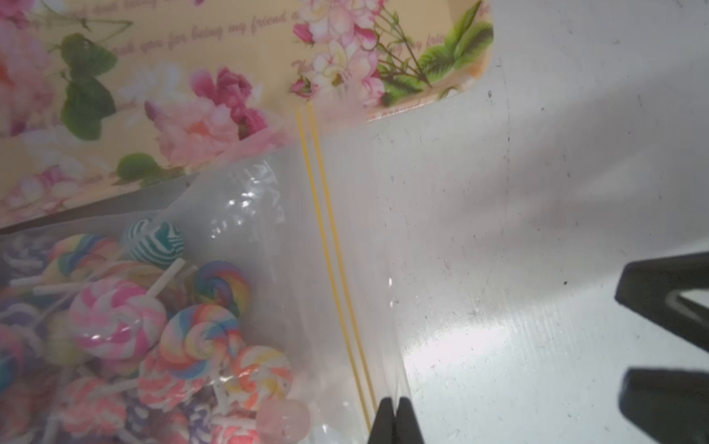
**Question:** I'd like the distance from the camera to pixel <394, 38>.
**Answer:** Around 0.139 m

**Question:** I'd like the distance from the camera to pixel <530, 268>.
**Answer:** Around 0.151 m

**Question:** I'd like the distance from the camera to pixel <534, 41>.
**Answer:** Around 0.151 m

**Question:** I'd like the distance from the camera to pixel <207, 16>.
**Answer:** Around 0.135 m

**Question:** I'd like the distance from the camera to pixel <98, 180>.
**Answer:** Around 0.132 m

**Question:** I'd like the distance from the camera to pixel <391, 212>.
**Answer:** Around 0.147 m

